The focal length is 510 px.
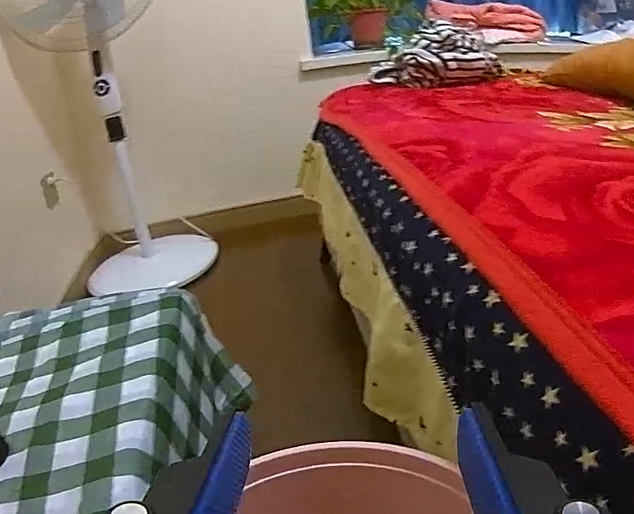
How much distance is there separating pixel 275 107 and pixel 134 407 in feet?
4.21

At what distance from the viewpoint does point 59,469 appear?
0.33 m

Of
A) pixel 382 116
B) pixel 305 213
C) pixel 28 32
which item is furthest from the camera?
pixel 305 213

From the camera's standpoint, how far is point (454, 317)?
0.32m

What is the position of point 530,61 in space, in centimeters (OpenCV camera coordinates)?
(72.0, -69.0, 155.8)

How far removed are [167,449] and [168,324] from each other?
156mm

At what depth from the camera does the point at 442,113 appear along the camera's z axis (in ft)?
2.08

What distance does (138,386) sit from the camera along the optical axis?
0.41 metres

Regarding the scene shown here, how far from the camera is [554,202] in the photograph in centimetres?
32.5

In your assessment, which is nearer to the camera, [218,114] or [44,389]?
[44,389]

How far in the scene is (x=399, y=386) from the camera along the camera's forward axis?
1.552ft

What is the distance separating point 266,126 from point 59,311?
111.0 centimetres

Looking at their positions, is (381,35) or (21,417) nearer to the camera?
(21,417)

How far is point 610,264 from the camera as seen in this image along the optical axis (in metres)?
0.25

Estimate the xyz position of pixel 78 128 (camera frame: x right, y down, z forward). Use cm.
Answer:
(-75.1, -41.3, 144.2)

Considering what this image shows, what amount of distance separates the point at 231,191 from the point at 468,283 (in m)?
1.37

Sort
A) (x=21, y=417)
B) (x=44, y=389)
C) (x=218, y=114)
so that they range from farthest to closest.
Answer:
(x=218, y=114), (x=44, y=389), (x=21, y=417)

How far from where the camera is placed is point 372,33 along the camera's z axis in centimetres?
170.5

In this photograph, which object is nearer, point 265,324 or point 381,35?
point 265,324

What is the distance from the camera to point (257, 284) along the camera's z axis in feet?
4.41

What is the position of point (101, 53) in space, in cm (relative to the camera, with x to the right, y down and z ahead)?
(-56.7, -54.0, 117.4)

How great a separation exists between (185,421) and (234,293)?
34.80 inches

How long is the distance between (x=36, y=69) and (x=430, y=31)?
1.07m
